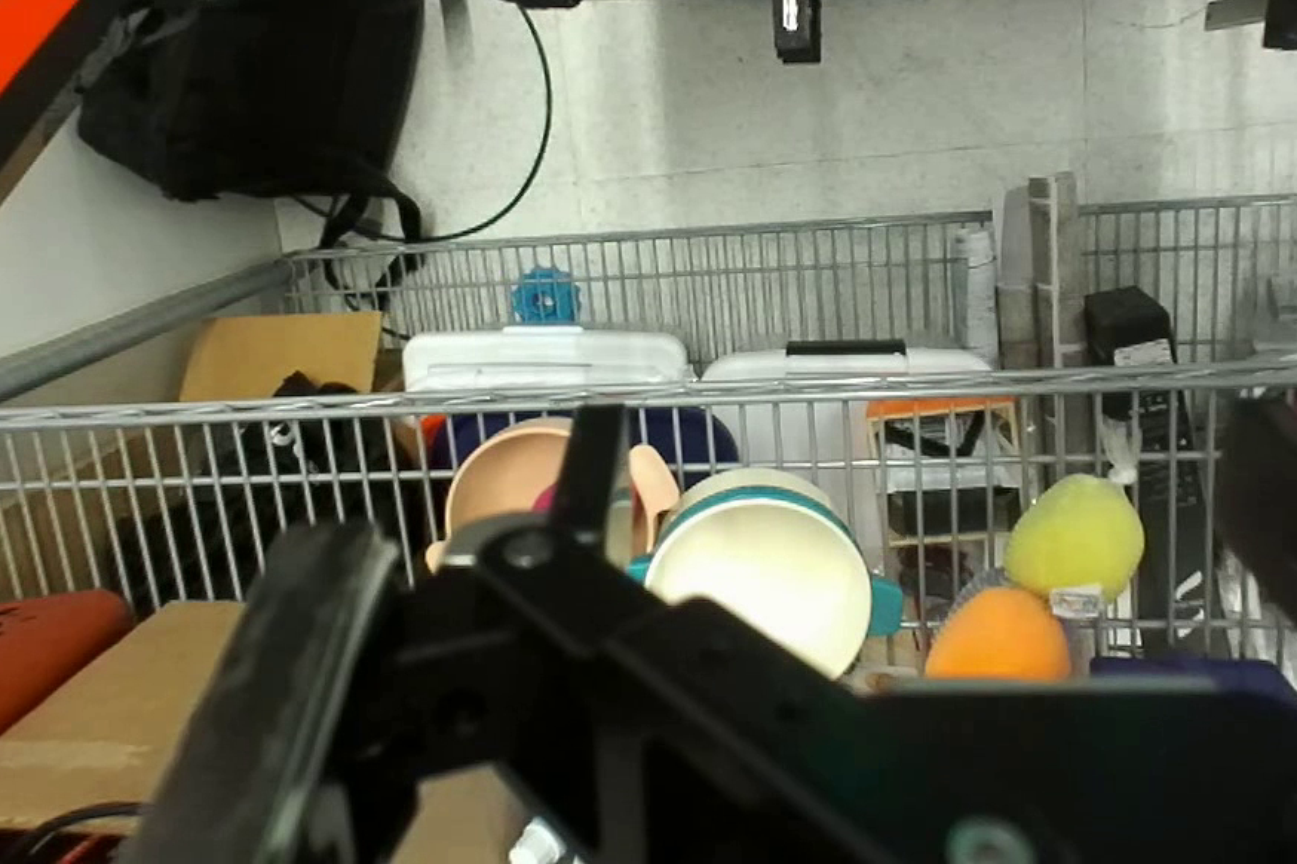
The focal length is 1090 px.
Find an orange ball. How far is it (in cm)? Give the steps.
Pixel: (1003, 636)
Edges: (940, 631), (1064, 636)
Size in the image = √((1064 − 940)² + (636 − 631)²) = 124 px
Physical size ≈ 6.1 cm
Distance = focal length × physical size / size in the image = 1090 × 6.1 / 124 = 53.6 cm
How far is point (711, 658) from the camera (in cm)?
9.3
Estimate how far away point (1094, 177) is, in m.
1.260
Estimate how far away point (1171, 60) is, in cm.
122.6
